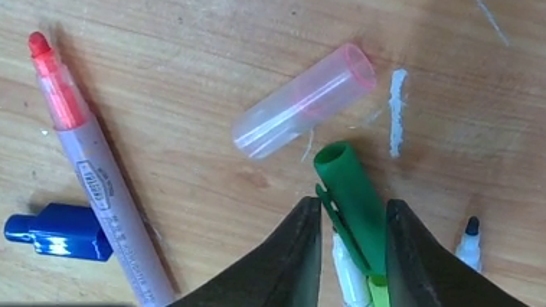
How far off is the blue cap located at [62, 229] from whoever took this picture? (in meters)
0.171 m
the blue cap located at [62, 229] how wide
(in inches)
0.6 in
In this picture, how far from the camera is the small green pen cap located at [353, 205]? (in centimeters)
15.1 cm
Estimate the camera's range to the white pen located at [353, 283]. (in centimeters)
16.7 cm
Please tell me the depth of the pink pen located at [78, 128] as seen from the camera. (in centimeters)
15.0 cm
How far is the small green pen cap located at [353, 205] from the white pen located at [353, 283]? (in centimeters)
3.0 cm
